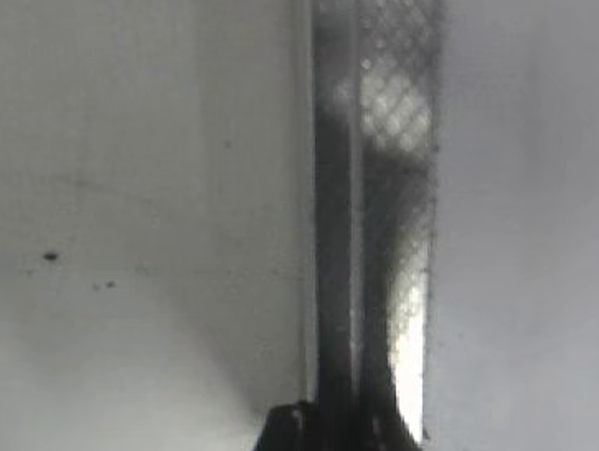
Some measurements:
Point to a frame strip, then give the depth in metres.

[382, 132], 0.107 m

Let me know the depth of pixel [296, 227]. Give it in metres.

0.113 m

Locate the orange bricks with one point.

not in view

What is the distance between the camera and pixel [439, 38], in metres?

0.104 m

